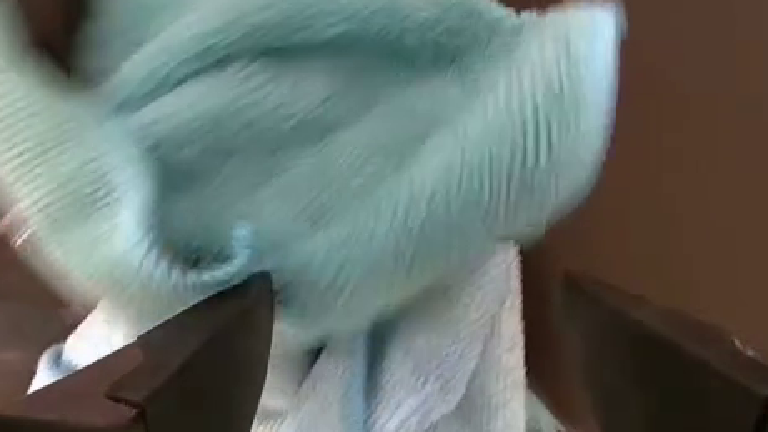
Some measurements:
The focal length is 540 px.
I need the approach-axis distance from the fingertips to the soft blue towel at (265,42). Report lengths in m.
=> 0.017 m
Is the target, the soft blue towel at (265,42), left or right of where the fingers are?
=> left
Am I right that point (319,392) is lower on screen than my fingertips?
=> yes
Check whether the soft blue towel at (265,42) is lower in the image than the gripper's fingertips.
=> no
